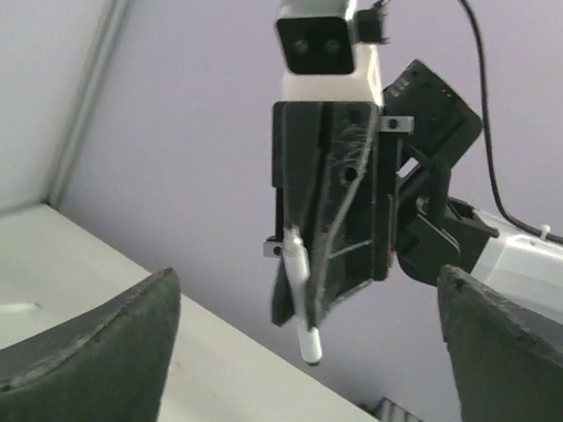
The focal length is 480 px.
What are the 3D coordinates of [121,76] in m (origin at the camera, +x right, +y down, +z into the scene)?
(-0.278, -0.234, 0.855)

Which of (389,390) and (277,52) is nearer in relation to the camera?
(277,52)

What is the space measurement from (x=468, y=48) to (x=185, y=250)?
23.03 inches

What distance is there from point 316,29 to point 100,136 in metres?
0.737

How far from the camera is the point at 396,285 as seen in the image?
79.3 centimetres

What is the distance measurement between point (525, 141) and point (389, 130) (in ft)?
1.695

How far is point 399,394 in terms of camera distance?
83.0 centimetres

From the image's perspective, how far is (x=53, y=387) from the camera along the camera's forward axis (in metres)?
0.079

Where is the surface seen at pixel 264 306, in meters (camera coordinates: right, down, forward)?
(-0.030, 0.174, 0.868)

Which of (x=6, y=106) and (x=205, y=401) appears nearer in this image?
(x=205, y=401)

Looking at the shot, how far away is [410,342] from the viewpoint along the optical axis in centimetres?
80.5

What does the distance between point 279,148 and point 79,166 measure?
2.476ft

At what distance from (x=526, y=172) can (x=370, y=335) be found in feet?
1.222

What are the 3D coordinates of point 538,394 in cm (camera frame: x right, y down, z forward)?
(4.6, 3.3, 8.1)

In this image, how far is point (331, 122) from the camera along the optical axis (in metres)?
0.249

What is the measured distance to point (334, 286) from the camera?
239 mm

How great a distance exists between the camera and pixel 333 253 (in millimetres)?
235

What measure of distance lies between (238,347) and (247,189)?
26.5cm

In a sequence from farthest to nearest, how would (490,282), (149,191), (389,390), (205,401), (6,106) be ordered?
(149,191) → (389,390) → (6,106) → (205,401) → (490,282)

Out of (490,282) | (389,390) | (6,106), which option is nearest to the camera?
(490,282)

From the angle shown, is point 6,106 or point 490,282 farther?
point 6,106

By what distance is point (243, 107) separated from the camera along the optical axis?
80.3 cm

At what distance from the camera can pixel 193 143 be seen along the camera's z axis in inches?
33.21
